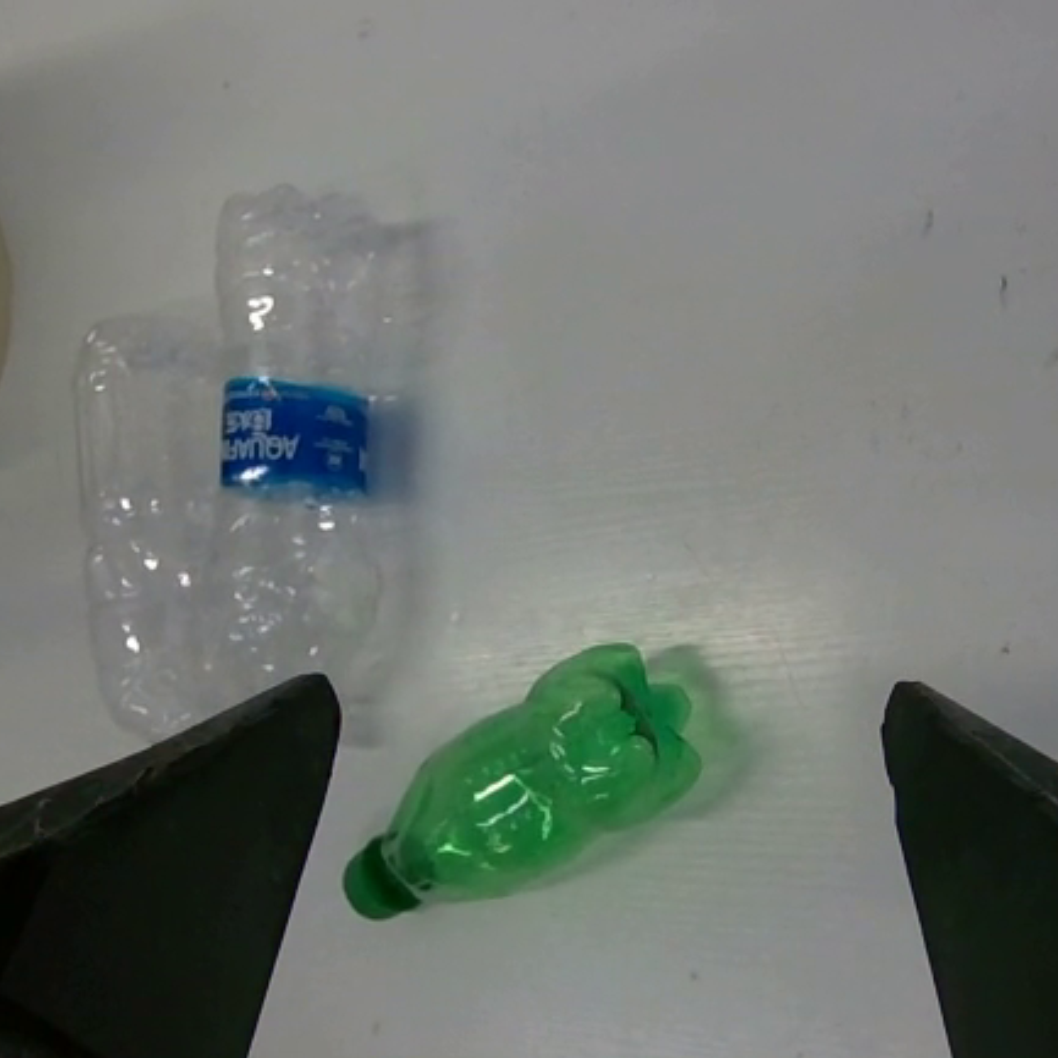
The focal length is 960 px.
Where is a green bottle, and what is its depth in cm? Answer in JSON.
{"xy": [524, 795], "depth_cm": 31.8}
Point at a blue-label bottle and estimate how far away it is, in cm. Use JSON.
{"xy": [306, 465], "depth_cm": 36.6}
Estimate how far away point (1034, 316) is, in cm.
31.5
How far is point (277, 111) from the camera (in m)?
0.439
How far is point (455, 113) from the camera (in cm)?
40.2
